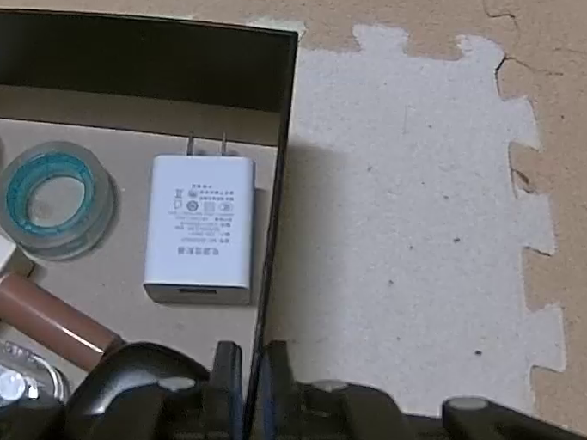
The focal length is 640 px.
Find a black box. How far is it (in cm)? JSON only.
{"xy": [144, 84], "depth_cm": 22.4}
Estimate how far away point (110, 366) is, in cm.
18.3
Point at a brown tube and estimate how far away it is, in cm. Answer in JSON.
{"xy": [44, 317], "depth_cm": 20.1}
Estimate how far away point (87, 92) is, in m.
0.23
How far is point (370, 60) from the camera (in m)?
0.27
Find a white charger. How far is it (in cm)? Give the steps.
Position in the image: (201, 197)
Edges: (147, 225), (251, 229)
Span in pixels = sqrt((251 - 147)^2 + (229 - 225)^2) = 104 px
Actual span: about 3.5 cm
Distance = focal length * actual span / span in pixels = 640 * 3.5 / 104 = 21.5 cm
